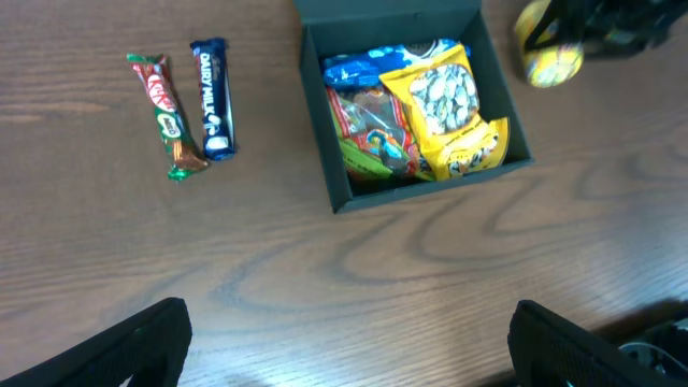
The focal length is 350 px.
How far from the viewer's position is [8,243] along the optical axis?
0.325m

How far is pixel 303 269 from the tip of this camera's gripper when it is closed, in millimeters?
279

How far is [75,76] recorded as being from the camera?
36.5 centimetres

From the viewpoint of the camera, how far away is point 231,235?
0.361 m

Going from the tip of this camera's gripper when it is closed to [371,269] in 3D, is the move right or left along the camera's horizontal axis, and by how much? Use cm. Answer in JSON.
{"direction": "right", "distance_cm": 2.8}

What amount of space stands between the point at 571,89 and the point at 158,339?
1.832 feet

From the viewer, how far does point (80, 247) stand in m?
0.335

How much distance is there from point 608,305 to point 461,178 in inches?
10.73

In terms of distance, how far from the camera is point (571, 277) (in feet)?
1.376

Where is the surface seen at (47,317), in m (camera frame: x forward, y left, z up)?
(0.319, 0.275, -0.114)

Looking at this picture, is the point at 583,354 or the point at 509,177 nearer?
the point at 583,354

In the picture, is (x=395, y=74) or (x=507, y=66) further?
(x=507, y=66)

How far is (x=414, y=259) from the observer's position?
390 mm

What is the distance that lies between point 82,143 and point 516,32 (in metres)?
0.523

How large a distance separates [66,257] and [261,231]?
7.27 inches

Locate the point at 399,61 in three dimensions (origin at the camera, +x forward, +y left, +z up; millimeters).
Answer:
(384, -59, 146)

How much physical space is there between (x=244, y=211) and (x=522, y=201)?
1.084 feet

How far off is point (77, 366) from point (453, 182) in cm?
31.7

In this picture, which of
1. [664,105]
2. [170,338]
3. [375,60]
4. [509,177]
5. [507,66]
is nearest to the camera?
[170,338]

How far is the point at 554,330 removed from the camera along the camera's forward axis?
7.4cm

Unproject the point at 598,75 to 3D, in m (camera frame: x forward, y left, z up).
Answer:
(0.489, -0.357, 0.167)

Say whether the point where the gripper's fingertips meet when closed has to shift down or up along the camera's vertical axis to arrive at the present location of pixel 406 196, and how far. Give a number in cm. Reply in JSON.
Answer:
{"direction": "up", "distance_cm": 3.1}

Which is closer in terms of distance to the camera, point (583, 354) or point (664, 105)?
point (583, 354)

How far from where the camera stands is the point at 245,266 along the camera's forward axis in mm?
357

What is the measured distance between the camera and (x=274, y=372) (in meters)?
0.343

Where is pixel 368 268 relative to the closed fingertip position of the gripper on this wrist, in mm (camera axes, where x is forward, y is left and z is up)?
(284, -25, -47)

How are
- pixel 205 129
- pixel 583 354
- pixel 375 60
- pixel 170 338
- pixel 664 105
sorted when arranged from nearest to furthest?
pixel 583 354
pixel 170 338
pixel 205 129
pixel 375 60
pixel 664 105
